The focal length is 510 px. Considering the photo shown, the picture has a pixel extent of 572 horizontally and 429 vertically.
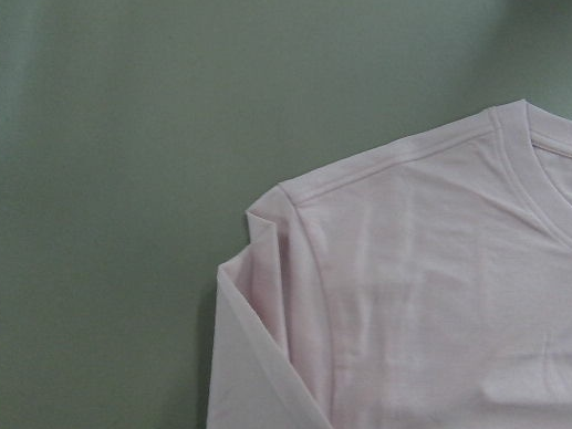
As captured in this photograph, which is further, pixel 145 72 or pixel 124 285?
pixel 145 72

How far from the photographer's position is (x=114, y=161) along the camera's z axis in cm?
29.1

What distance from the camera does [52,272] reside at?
0.890ft

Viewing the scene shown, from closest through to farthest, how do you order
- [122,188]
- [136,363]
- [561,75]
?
1. [136,363]
2. [122,188]
3. [561,75]

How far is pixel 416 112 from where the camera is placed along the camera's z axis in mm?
300

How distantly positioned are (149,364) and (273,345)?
8.2cm

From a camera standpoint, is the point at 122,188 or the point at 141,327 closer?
the point at 141,327

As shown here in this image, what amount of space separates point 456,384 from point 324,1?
23.9 cm

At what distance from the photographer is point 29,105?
0.991 feet

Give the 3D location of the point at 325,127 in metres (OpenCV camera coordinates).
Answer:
(0.023, -0.050, 0.297)

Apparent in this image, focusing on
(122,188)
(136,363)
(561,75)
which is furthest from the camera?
(561,75)

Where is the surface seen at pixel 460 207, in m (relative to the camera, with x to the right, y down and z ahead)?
(0.096, -0.004, 0.280)

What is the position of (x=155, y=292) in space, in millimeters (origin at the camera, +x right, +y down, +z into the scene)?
(-67, 40, 268)

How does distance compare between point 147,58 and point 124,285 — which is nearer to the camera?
point 124,285

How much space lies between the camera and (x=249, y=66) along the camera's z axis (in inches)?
12.23

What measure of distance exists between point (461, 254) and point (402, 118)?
86 millimetres

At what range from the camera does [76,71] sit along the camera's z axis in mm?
309

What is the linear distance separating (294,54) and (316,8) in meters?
0.037

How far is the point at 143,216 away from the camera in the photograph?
0.921 feet

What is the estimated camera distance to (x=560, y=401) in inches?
9.76

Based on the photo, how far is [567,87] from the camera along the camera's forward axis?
0.304 metres

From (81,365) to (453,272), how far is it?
0.194 meters
